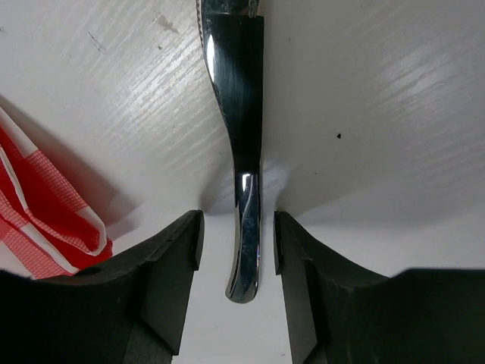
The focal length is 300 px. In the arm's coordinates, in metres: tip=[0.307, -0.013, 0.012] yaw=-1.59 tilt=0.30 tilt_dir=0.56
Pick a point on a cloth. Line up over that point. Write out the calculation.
Cloth: at (53, 235)
Where the gripper would land: (237, 218)
Offset right in the picture ≈ -0.084 m
Offset up in the picture ≈ -0.001 m
Picture right, in the arm's axes = (cos(yaw), sin(yaw)) = (cos(-1.59), sin(-1.59)) = (-0.019, -1.000)
Picture up, in the arm's axes = (-sin(yaw), cos(yaw)) = (1.000, -0.019)
Move = offset right * picture right + offset up * picture up = -0.084 * (-0.019, -1.000) + (-0.001) * (1.000, -0.019) = (0.001, 0.084) m
Target = tip + move = (0.307, -0.013) + (0.001, 0.084) = (0.308, 0.071) m
Length of the move = sqrt(0.001^2 + 0.084^2) = 0.084 m
Already lined up (within 0.02 m)? 0.084 >= 0.02, so no
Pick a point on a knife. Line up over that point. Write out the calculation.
Knife: at (231, 24)
Where the gripper would land: (237, 218)
Offset right in the picture ≈ 0.000 m
Offset up in the picture ≈ 0.088 m
Picture right, in the arm's axes = (cos(yaw), sin(yaw)) = (cos(-1.59), sin(-1.59)) = (-0.019, -1.000)
Picture up, in the arm's axes = (-sin(yaw), cos(yaw)) = (1.000, -0.019)
Move = offset right * picture right + offset up * picture up = 0.000 * (-0.019, -1.000) + 0.088 * (1.000, -0.019) = (0.088, -0.002) m
Target = tip + move = (0.307, -0.013) + (0.088, -0.002) = (0.395, -0.015) m
Length of the move = sqrt(0.088^2 + (-0.002)^2) = 0.088 m
Already lined up (within 0.02 m)? 0.088 >= 0.02, so no
